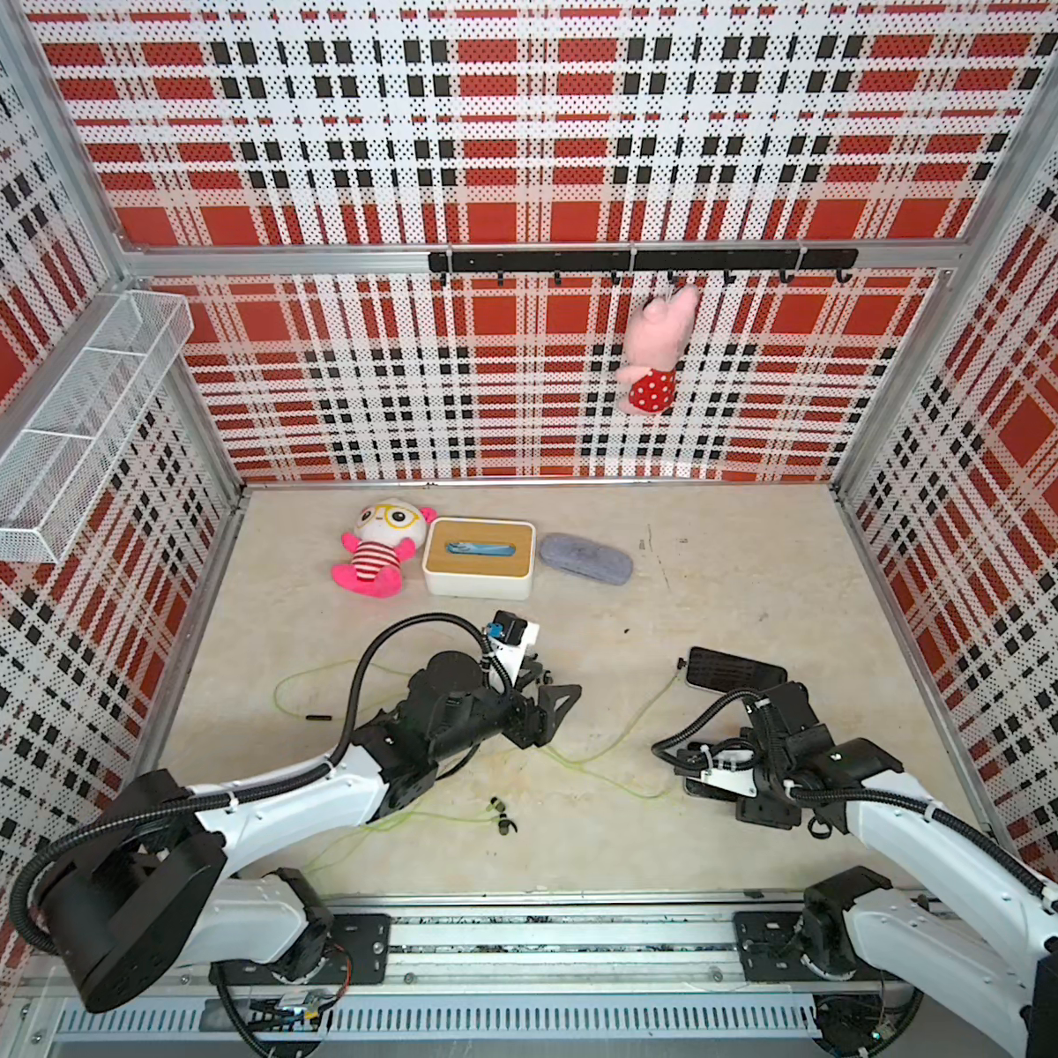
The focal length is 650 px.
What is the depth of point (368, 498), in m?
1.220
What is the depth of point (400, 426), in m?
1.191
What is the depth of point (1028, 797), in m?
0.841
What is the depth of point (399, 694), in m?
0.964
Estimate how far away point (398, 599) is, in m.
1.063
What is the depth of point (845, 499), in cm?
126.4
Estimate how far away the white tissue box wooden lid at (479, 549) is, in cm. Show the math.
Actual size ≈ 18.6 cm
Endpoints: (423, 549), (535, 549)
Size in pixels = 535 − 423 = 112 px
Distance = focal length × actual size ÷ size in pixels = 650 × 18.6 ÷ 112 = 107.9 cm
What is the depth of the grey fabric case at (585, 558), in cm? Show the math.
Actual size ≈ 16.3 cm
Endpoints: (538, 546), (632, 569)
Size in pixels = √((632 − 538)² + (569 − 546)²) = 97 px
Distance = focal length × actual size ÷ size in pixels = 650 × 16.3 ÷ 97 = 109.2 cm
